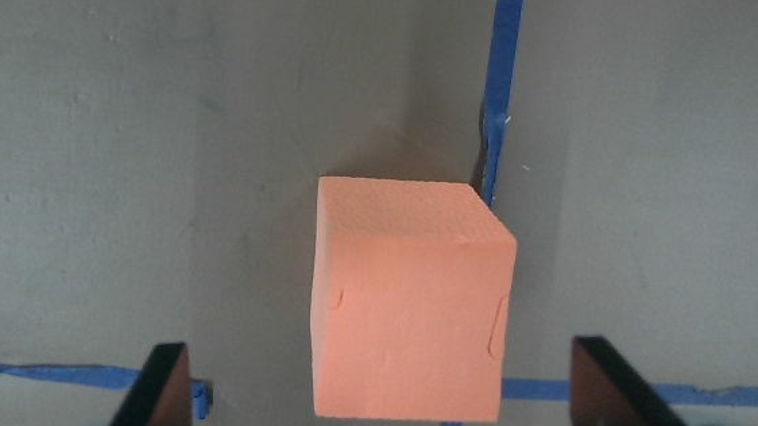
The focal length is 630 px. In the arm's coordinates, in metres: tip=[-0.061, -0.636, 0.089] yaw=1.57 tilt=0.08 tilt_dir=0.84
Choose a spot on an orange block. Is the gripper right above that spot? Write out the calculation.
Orange block: pixel (414, 258)
Where the gripper would land: (362, 301)
Gap right in the picture ≈ 0.016 m
Gap up in the picture ≈ 0.013 m
Picture right, in the arm's axes = (cos(yaw), sin(yaw)) = (cos(1.57), sin(1.57)) = (0.001, 1.000)
Picture up, in the arm's axes = (-sin(yaw), cos(yaw)) = (-1.000, 0.001)
Move = gap right · picture right + gap up · picture up = 0.016 · (0.001, 1.000) + 0.013 · (-1.000, 0.001) = (-0.013, 0.016) m
Target = tip + move = (-0.061, -0.636) + (-0.013, 0.016) = (-0.074, -0.620) m
Length of the move = √((-0.013)² + 0.016²) = 0.021 m
Lined up (within 0.02 m)? 0.021 ≥ 0.02, so no
